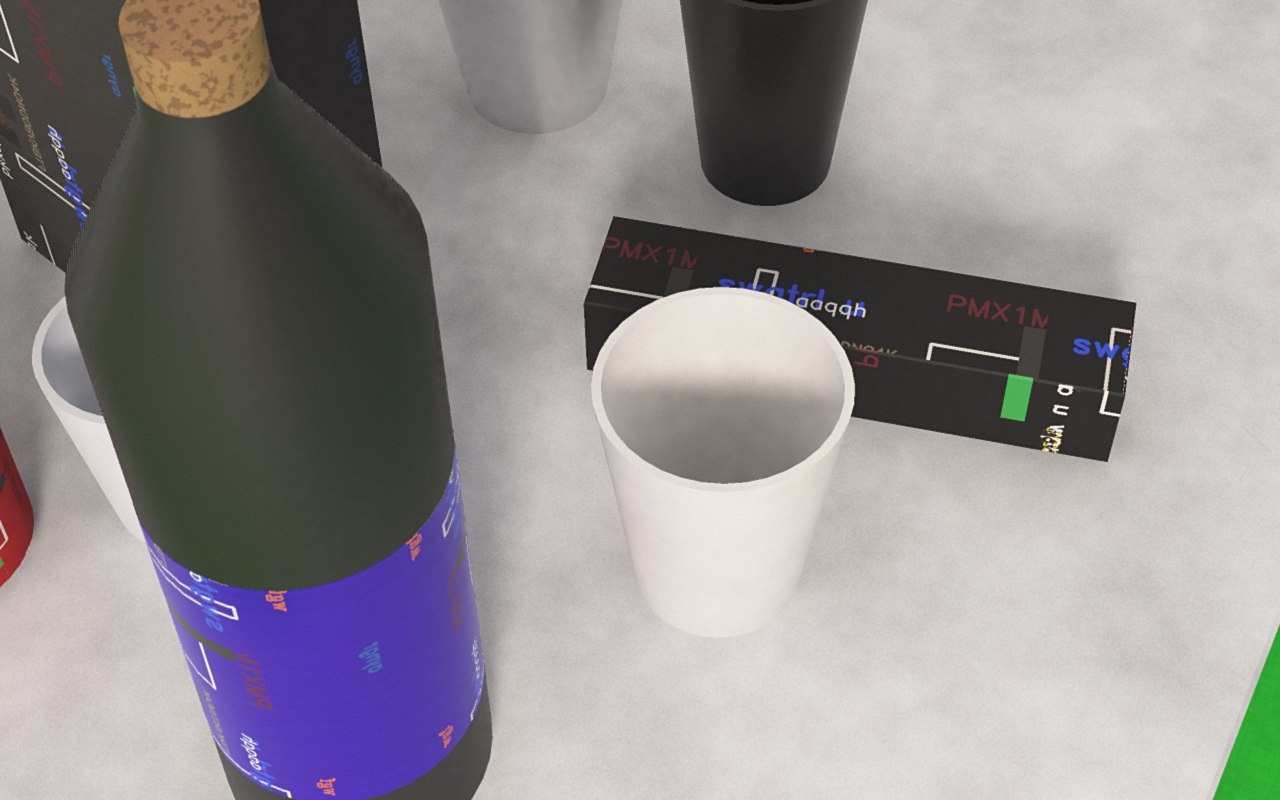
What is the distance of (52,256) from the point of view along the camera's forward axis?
2.698ft

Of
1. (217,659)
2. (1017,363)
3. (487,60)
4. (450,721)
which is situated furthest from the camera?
(487,60)

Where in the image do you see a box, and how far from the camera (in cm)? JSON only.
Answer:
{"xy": [904, 333], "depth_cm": 74.9}

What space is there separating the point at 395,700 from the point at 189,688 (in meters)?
0.13

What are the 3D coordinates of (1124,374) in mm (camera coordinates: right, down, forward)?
(169, -9, 736)

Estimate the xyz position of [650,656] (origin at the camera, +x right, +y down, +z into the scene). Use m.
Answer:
(0.004, 0.087, 0.712)

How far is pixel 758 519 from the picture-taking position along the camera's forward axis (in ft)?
2.12

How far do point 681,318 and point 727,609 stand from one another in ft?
0.32

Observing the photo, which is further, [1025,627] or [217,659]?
[1025,627]

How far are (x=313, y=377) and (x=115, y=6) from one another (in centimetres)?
20.9

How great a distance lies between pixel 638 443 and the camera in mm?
706

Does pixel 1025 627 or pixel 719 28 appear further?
pixel 719 28

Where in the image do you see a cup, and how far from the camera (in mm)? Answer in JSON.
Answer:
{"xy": [721, 424], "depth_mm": 720}

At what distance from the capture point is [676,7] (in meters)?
0.92

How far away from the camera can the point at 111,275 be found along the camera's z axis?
1.584 ft

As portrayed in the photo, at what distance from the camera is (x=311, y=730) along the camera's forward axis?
1.970 ft

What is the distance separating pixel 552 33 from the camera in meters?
0.82

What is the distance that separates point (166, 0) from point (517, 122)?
16.36 inches

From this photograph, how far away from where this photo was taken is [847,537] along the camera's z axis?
741 mm
